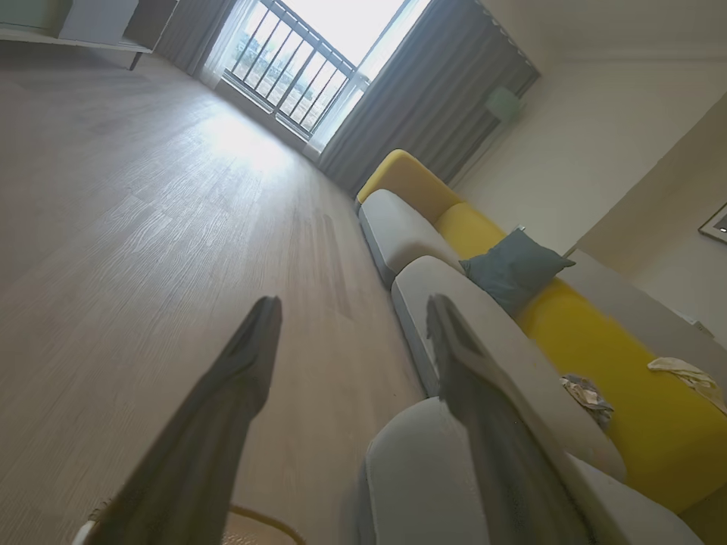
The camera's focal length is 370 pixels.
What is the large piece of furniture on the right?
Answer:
It is a sofa.
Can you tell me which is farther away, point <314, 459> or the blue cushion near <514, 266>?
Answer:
The blue cushion near <514, 266>
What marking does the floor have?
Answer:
The floor has a wood-grain plank pattern.
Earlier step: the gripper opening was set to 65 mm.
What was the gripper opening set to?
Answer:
65 mm
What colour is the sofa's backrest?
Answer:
The sofa's backrest is yellow.
